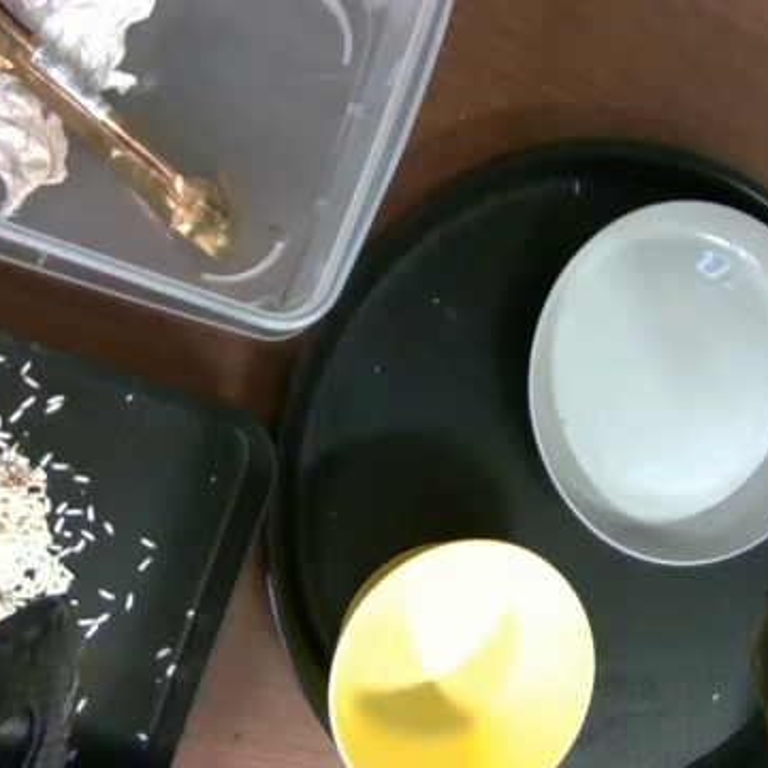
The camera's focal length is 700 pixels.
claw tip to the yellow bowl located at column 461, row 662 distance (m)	0.268
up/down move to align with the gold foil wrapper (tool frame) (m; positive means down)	-0.076
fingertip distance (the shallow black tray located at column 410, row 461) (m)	0.244
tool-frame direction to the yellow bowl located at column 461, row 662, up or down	down
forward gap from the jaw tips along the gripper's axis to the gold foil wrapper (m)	0.205
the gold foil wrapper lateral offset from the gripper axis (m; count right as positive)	-0.151
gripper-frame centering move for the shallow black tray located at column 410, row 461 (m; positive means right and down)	(-0.007, 0.111)
